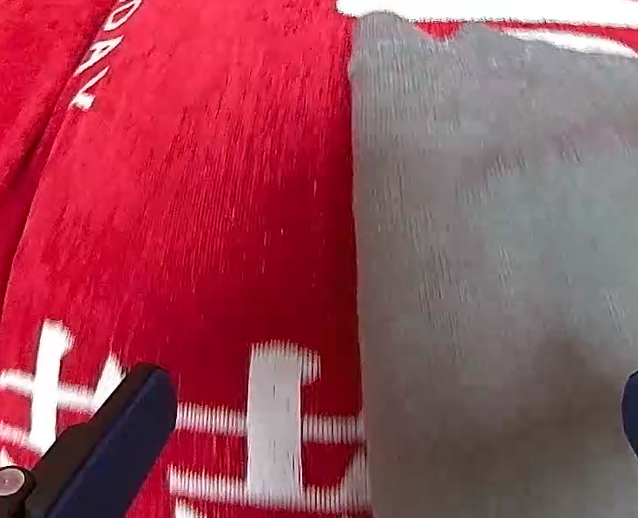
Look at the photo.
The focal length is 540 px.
Prompt: Less than 50 centimetres from the camera: is that where the surface at (117, 43) is?
[1] Yes [2] No
Response: 1

Prompt: Compared with the surface at (305, 3), is the surface at (545, 370) closer to the camera?
[1] Yes [2] No
Response: 1

Prompt: depth from camera for the surface at (538, 291)
[1] 4.4 centimetres [2] 7.9 centimetres [3] 14.1 centimetres [4] 25.1 centimetres
Response: 3

Prompt: Roughly how far is the surface at (226, 270) from the surface at (538, 291) in the actual scene?
[1] 25.9 centimetres [2] 11.8 centimetres
Response: 2

Prompt: What's the distance from my viewpoint to the surface at (226, 270)?
[1] 20.9 centimetres [2] 34.4 centimetres
Response: 1

Prompt: Tell me the distance from the camera to the surface at (305, 69).
[1] 24.4 centimetres [2] 12.2 centimetres
Response: 1

Prompt: The surface at (117, 43) is how far from the surface at (305, 69)?
[1] 36.6 centimetres [2] 14.3 centimetres [3] 22.9 centimetres [4] 8.9 centimetres
Response: 2

